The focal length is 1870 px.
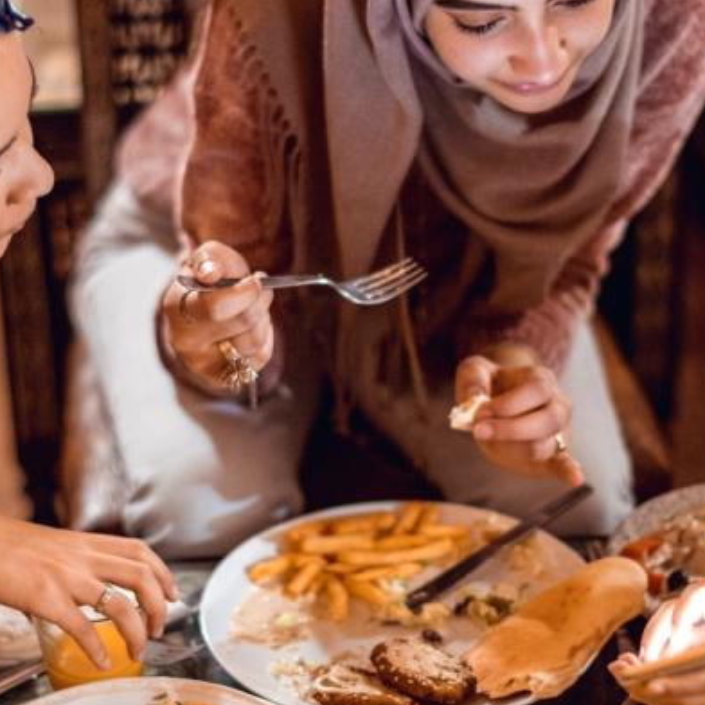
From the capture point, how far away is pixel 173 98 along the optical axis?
2.62m

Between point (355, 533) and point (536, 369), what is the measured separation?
30 cm

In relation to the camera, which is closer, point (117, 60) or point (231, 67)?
point (231, 67)

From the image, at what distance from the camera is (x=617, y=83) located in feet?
6.95

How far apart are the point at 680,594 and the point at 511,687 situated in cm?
17

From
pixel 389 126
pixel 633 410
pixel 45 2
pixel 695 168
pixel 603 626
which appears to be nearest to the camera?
pixel 603 626

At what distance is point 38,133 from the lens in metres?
2.94

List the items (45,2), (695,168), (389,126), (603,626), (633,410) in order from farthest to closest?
1. (695,168)
2. (45,2)
3. (633,410)
4. (389,126)
5. (603,626)

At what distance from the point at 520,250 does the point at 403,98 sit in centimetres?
28

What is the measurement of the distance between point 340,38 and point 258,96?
183mm

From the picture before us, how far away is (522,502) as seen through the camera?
2217mm

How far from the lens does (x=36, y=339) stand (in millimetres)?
2954

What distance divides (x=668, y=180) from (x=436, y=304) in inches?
23.0

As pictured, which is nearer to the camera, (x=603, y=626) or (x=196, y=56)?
(x=603, y=626)

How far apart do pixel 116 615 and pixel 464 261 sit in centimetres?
94

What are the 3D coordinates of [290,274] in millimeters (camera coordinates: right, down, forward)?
(-78, -98, 2349)

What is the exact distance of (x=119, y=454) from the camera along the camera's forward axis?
2.31 metres

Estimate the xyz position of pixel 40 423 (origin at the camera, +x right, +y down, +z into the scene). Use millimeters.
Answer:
(-506, 115, 3047)

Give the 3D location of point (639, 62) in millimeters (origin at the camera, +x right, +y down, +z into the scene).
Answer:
(333, -337, 2167)

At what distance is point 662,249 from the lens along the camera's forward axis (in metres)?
2.86

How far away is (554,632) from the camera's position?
164cm

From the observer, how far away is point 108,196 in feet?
9.00

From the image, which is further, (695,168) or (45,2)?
(695,168)
